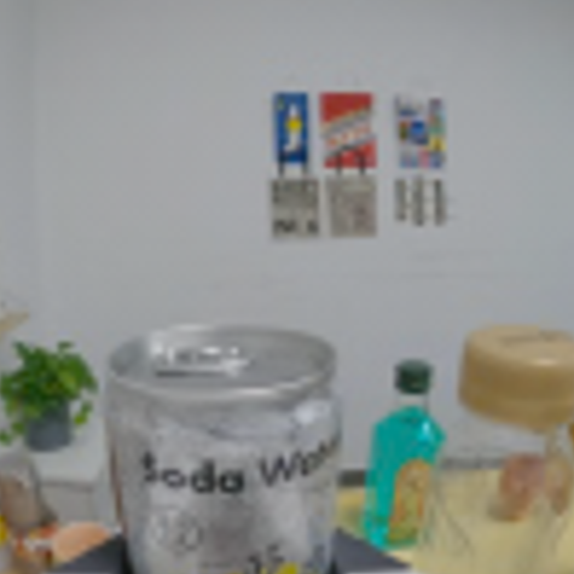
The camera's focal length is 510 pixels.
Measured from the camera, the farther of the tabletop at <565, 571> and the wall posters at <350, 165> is the wall posters.
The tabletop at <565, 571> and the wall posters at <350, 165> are 1.81 m apart.
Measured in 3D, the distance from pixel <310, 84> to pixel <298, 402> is 1.92 m.
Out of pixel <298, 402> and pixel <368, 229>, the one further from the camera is pixel <368, 229>.
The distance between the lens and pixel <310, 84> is 1.83 m.
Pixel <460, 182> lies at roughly 1.95 m from the camera.
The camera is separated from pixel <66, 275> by 1.89 m.
